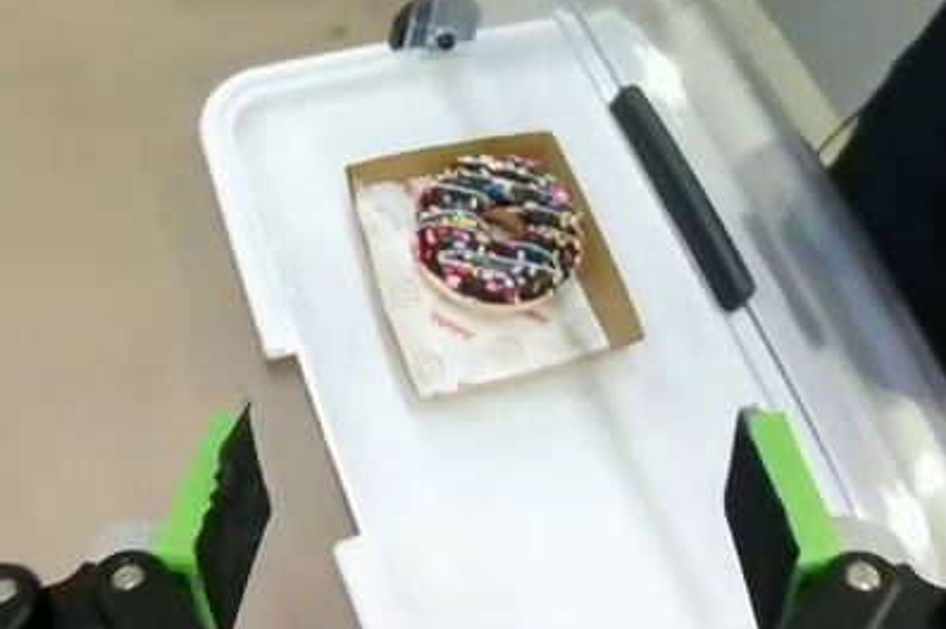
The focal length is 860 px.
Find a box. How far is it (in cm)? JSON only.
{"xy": [558, 329], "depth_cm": 47.2}
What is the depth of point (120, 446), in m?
0.401
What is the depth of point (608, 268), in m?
0.469
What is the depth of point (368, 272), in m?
0.469
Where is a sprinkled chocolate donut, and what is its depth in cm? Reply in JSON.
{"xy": [501, 227], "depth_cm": 47.7}
